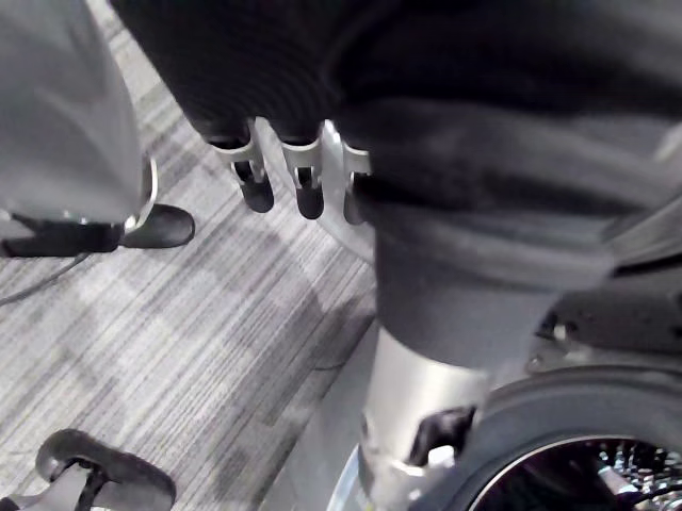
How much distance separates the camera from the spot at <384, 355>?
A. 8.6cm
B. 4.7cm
A.

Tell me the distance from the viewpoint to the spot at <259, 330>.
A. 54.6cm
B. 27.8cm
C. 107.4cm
A.

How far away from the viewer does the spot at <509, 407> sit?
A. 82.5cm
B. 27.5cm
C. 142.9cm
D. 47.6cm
B.

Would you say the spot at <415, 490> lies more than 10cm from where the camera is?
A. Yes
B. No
A.

